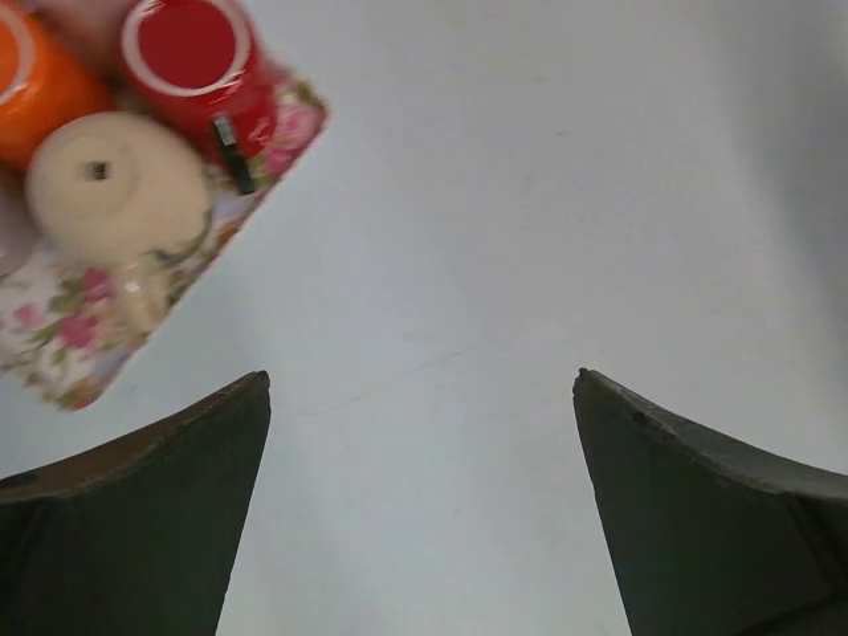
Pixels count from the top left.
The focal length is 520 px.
If the gripper moved sideways into the orange cup @ (40, 80), which side of the gripper, right or left, would trail behind the contact, as the camera sees it?
right
Would you disagree or agree with calling it a mistake to say the red cup @ (192, 53) is left of the gripper from the camera's view?
disagree
If a divider is placed between the red cup @ (192, 53) and the orange cup @ (40, 80), on which side of it in the image does the orange cup @ (40, 80) end up, right or left?
left
